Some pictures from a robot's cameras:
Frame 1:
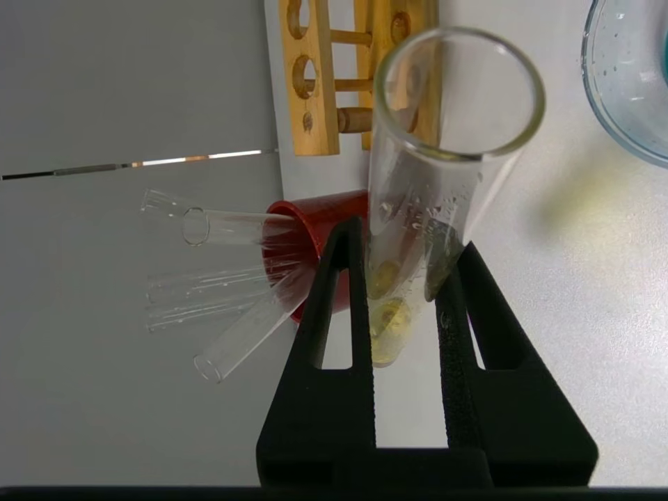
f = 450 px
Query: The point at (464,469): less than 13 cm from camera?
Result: yes
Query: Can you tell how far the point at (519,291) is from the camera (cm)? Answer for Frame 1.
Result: 25.9 cm
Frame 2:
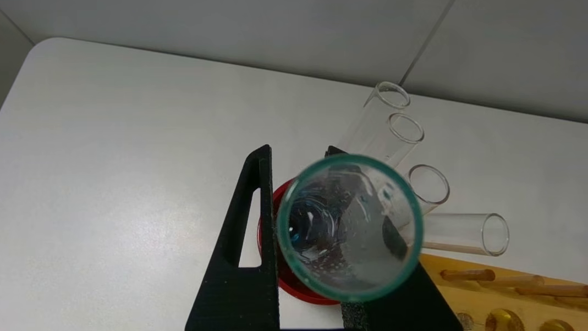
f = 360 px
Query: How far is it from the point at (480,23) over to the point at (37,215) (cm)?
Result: 40.2 cm
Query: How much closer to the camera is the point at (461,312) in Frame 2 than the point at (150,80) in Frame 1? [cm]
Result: 17.2 cm
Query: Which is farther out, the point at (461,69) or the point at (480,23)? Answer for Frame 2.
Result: the point at (461,69)
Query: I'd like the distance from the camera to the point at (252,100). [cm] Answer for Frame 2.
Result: 35.4 cm
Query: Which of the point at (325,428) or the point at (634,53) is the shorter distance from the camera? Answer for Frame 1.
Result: the point at (325,428)
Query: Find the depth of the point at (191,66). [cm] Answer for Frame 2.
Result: 36.4 cm
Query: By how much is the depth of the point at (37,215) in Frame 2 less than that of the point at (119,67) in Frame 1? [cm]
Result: 6.5 cm
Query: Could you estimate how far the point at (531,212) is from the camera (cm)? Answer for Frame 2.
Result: 32.8 cm
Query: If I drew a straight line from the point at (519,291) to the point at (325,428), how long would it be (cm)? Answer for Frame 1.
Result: 21.8 cm
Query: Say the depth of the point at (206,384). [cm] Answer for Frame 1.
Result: 47.1 cm
